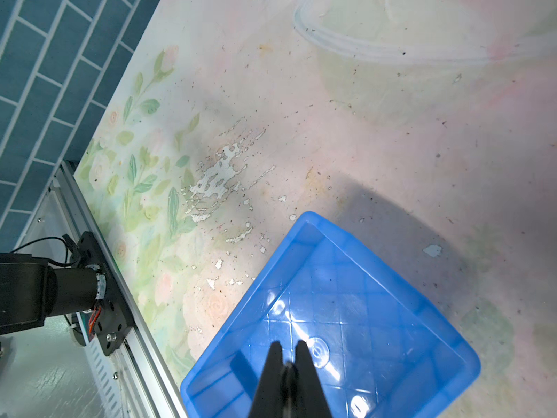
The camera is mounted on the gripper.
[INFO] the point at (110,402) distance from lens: 33.4 centimetres.
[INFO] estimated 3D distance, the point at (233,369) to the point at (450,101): 30.4 centimetres.
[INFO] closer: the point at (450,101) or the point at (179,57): The point at (450,101).
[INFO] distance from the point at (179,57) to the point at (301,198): 31.7 centimetres.
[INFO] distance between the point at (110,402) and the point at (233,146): 38.2 centimetres.
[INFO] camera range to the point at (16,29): 38.7 centimetres.
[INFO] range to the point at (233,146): 30.3 centimetres.
